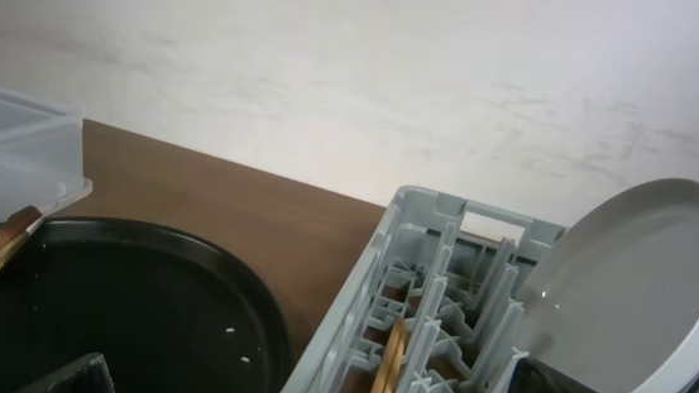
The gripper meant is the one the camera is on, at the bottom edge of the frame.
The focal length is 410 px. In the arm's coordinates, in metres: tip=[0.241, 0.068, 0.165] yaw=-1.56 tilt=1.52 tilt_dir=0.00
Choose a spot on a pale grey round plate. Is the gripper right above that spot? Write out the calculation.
Pale grey round plate: at (616, 326)
Where the gripper would land: below the image
Offset right in the image ≈ 0.208 m
Offset up in the image ≈ 0.131 m
Image right, in the arm's axes = (cos(yaw), sin(yaw)) = (cos(-1.56), sin(-1.56)) = (0.011, -1.000)
Image up, in the arm's axes = (-sin(yaw), cos(yaw)) = (1.000, 0.011)
Move = offset right × image right + offset up × image up = 0.208 × (0.011, -1.000) + 0.131 × (1.000, 0.011) = (0.133, -0.207) m
Goal = tip + move = (0.241, 0.068) + (0.133, -0.207) = (0.374, -0.139) m
Length of the move = √(0.133² + (-0.207)²) = 0.246 m
Lined up (within 0.02 m)? 0.246 ≥ 0.02, so no
